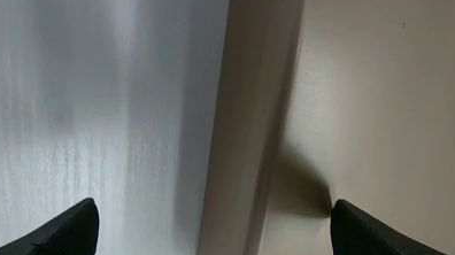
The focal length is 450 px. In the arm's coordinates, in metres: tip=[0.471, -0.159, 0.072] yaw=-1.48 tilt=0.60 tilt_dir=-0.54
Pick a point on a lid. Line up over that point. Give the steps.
Lid: at (407, 75)
Spot straight below the gripper: (167, 154)
Gap right in the image ~ 0.059 m
Gap up in the image ~ 0.045 m
Image right, in the arm's axes = (cos(yaw), sin(yaw)) = (cos(-1.48), sin(-1.48)) = (0.091, -0.996)
Image up, in the arm's axes = (-sin(yaw), cos(yaw)) = (0.996, 0.091)
Move = gap right * image right + gap up * image up = 0.059 * (0.091, -0.996) + 0.045 * (0.996, 0.091) = (0.050, -0.055) m
New position = tip + move = (0.471, -0.159) + (0.050, -0.055) = (0.521, -0.214) m
Distance to move = sqrt(0.050**2 + (-0.055)**2) = 0.074 m
Lined up already (within 0.02 m)? 0.074 >= 0.02, so no
